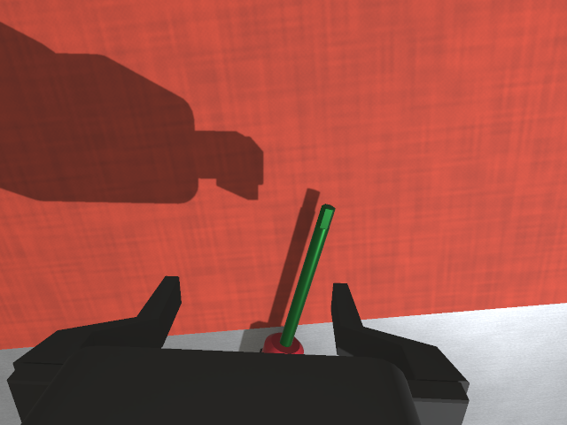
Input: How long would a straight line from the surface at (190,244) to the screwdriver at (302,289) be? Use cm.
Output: ~6.0cm
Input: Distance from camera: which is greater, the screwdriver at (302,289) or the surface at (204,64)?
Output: the screwdriver at (302,289)
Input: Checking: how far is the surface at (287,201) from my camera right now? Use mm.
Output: ~186mm
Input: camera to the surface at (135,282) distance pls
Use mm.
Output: ~203mm
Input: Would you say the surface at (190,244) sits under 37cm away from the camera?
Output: yes
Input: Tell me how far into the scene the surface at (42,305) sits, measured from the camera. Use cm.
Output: ~20.9cm
